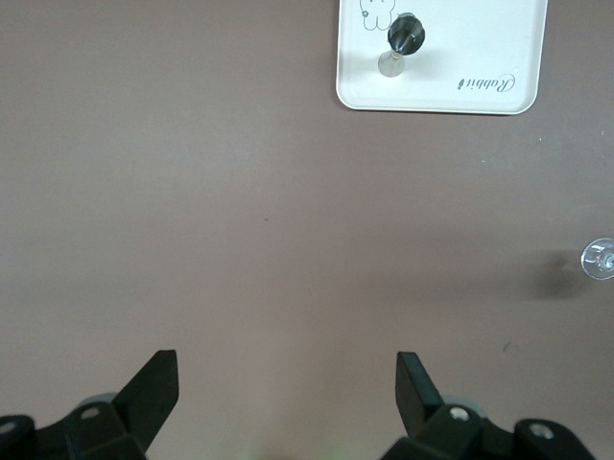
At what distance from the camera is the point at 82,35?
0.59 meters

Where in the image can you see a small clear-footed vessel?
[401,40]

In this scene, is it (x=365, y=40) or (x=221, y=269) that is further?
(x=221, y=269)

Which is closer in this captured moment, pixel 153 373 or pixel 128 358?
pixel 153 373

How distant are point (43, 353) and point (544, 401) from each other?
895 mm

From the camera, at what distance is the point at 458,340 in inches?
25.00

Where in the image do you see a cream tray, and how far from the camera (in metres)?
[460, 48], 0.570 metres

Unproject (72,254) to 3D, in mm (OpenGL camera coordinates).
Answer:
(-411, -35, -639)

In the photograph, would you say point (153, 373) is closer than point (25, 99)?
Yes

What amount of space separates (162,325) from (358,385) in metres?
0.36

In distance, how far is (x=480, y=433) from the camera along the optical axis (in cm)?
9.8

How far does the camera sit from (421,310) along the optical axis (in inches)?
24.82

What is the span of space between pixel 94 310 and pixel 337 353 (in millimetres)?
434

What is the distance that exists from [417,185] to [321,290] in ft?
0.77

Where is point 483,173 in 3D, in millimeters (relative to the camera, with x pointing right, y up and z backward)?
(279, 97, -596)

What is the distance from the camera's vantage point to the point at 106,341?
2.162ft

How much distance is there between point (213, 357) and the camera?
65.6 centimetres

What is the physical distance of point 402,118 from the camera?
0.59 m

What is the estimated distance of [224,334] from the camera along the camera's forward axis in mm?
649
